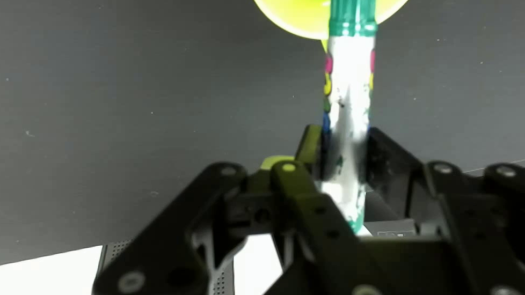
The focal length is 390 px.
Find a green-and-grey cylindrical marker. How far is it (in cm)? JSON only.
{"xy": [353, 24], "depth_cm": 15.2}
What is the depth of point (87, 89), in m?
0.33
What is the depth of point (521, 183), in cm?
11.7
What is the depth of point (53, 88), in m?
0.32
